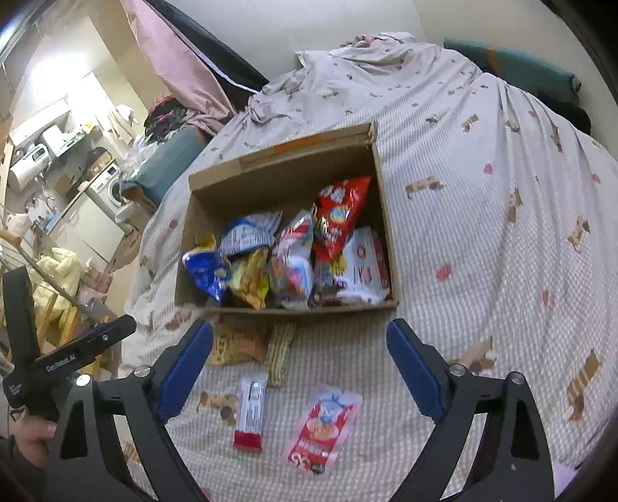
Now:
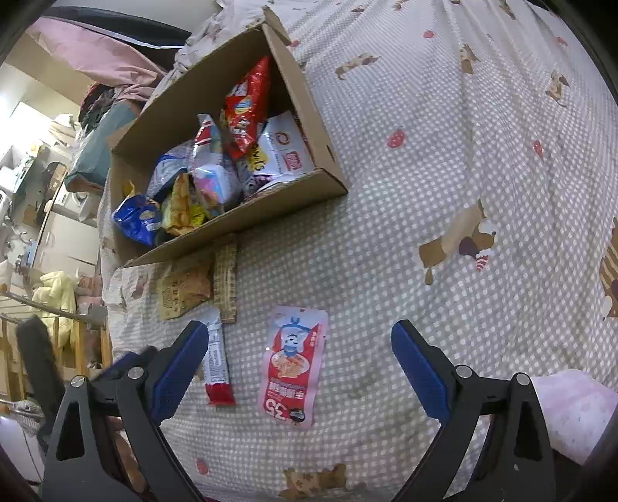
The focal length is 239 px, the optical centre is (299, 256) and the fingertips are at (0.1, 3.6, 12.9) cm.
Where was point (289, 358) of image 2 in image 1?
[324, 424]
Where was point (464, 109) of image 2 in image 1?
[500, 255]
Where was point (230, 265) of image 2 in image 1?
[287, 340]
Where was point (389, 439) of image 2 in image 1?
[391, 491]
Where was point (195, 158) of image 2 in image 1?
[289, 248]
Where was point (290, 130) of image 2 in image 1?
[367, 246]
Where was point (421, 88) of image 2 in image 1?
[472, 228]
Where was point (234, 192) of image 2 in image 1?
[312, 287]
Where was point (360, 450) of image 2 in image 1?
[369, 497]
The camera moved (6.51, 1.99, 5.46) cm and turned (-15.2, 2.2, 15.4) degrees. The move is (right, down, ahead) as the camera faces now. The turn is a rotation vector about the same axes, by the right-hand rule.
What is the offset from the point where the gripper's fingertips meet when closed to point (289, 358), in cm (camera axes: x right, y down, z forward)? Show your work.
Same point in image 1: (324, 424)
Lens distortion: too large to triangulate
Depth ≈ 19.3 cm
Right of the camera ≈ -0.8 cm
Down from the camera ≈ 8.8 cm
Offset = (right, down, depth) − fingertips = (-0.8, 8.8, 19.3) − (0.1, 3.6, 12.9) = (-0.9, 5.2, 6.4) cm
Would the fingertips close on that exact spot? no
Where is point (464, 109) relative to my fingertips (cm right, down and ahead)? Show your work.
Same point in image 1: (500, 255)
Lens distortion: too large to triangulate
Depth ≈ 15.6 cm
Right of the camera ≈ 16.2 cm
Down from the camera ≈ -14.4 cm
Offset = (right, down, depth) − fingertips = (16.2, -14.4, 15.6) − (0.1, 3.6, 12.9) = (16.1, -18.0, 2.7) cm
Would the fingertips close on that exact spot? no
